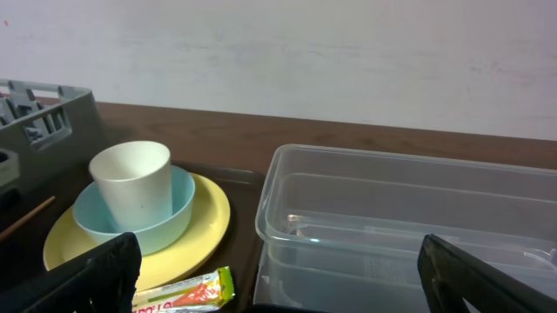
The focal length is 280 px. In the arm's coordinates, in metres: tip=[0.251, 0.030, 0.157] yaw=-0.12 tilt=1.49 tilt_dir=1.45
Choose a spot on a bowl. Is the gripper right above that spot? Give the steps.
Bowl: pixel (93, 218)
Spot straight below the gripper: below the image
Gap right in the image ~ -0.188 m
Gap up in the image ~ 0.152 m
Image right, in the arm's axes = (cos(yaw), sin(yaw)) = (cos(-0.12), sin(-0.12)) = (0.993, -0.120)
Image up, in the arm's axes = (-sin(yaw), cos(yaw)) = (0.120, 0.993)
Move = gap right * image right + gap up * image up = -0.188 * (0.993, -0.120) + 0.152 * (0.120, 0.993) = (-0.168, 0.173) m
New position = tip + move = (0.251, 0.030) + (-0.168, 0.173) = (0.083, 0.203) m
Length of the move = sqrt((-0.168)**2 + 0.173**2) = 0.241 m
Lined up (within 0.02 m)? 0.241 >= 0.02, so no
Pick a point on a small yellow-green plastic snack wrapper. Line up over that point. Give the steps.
Small yellow-green plastic snack wrapper: pixel (200, 294)
Spot straight below the gripper: below the image
Gap right in the image ~ -0.066 m
Gap up in the image ~ 0.086 m
Image right, in the arm's axes = (cos(yaw), sin(yaw)) = (cos(-0.12), sin(-0.12)) = (0.993, -0.120)
Image up, in the arm's axes = (-sin(yaw), cos(yaw)) = (0.120, 0.993)
Move = gap right * image right + gap up * image up = -0.066 * (0.993, -0.120) + 0.086 * (0.120, 0.993) = (-0.055, 0.093) m
New position = tip + move = (0.251, 0.030) + (-0.055, 0.093) = (0.196, 0.123) m
Length of the move = sqrt((-0.055)**2 + 0.093**2) = 0.108 m
Lined up before the move (within 0.02 m)? 0.108 >= 0.02, so no
